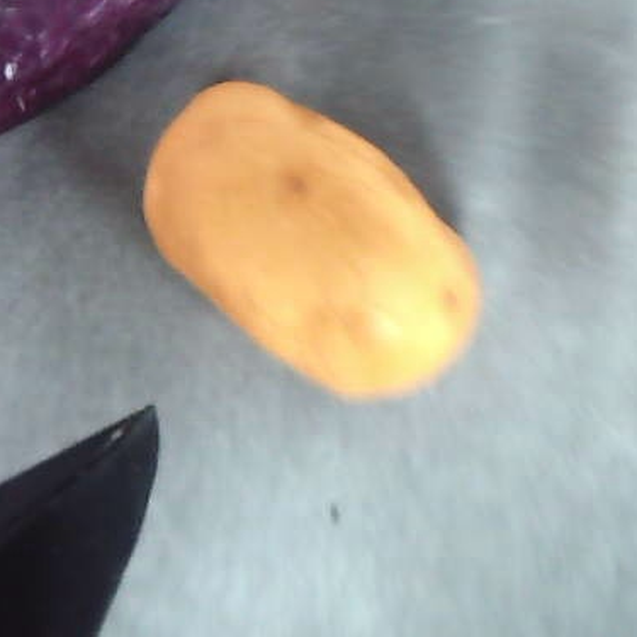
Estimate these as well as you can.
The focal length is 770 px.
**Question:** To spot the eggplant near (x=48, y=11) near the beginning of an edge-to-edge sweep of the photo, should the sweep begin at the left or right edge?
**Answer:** left

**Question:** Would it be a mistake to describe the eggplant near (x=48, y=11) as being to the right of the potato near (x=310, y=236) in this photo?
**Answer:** yes

